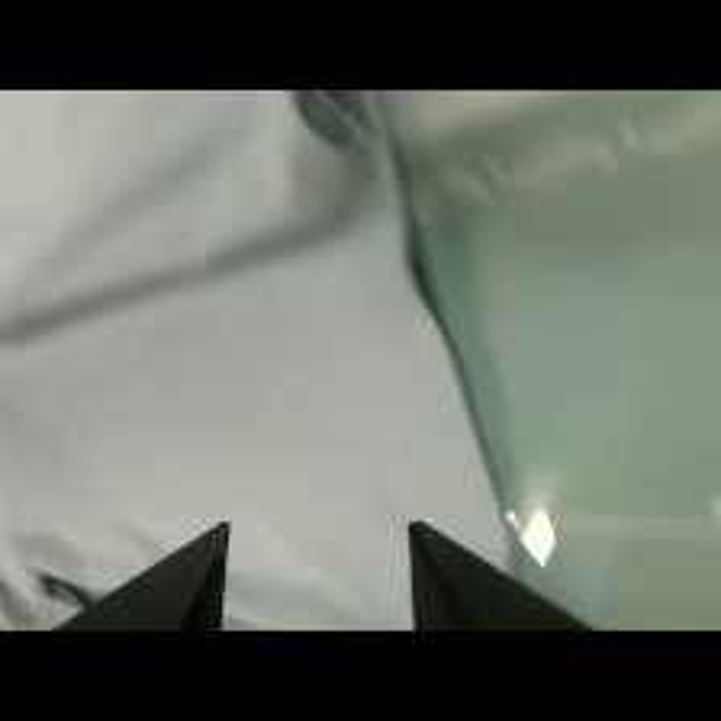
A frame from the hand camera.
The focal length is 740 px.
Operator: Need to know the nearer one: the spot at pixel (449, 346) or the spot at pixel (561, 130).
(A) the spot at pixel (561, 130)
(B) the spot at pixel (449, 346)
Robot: A
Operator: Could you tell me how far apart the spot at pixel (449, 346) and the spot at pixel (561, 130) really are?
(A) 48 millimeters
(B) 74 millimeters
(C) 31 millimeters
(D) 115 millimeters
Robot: B
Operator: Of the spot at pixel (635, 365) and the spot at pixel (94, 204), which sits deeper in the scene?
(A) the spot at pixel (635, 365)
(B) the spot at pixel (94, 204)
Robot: B
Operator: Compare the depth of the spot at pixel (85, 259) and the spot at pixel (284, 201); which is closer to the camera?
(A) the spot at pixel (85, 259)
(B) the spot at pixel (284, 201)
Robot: B
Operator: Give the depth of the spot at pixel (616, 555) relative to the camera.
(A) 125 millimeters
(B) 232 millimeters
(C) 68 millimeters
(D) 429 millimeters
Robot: B
